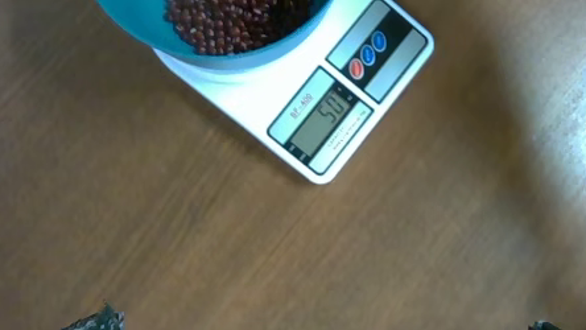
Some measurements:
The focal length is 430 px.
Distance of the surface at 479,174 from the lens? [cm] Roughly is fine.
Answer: Its depth is about 34cm.
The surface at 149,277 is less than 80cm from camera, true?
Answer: Yes
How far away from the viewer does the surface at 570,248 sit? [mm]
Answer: The camera is 324mm from the surface at 570,248.
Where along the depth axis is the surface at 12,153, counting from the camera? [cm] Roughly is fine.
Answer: Approximately 36cm.
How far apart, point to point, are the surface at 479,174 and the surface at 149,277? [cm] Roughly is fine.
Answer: My estimate is 28cm.
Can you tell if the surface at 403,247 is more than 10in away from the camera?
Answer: Yes
